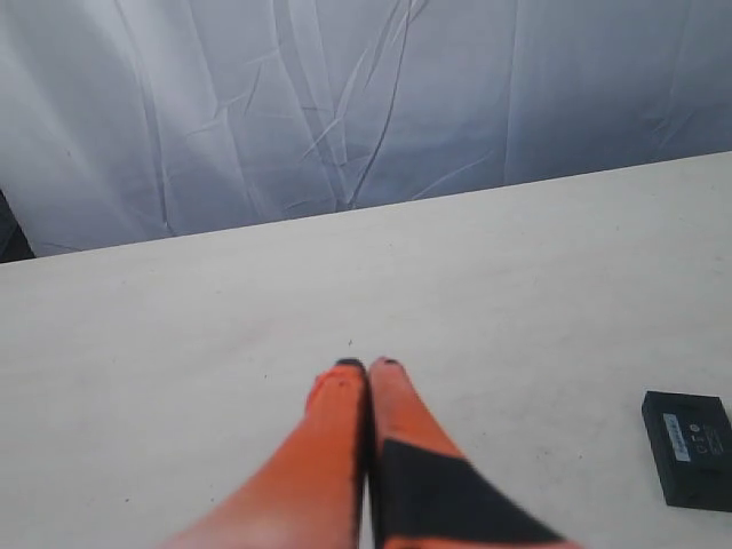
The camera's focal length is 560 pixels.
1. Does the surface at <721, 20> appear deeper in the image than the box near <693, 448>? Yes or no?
yes
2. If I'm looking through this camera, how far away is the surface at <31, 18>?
0.624m
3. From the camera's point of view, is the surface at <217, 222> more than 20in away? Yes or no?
yes
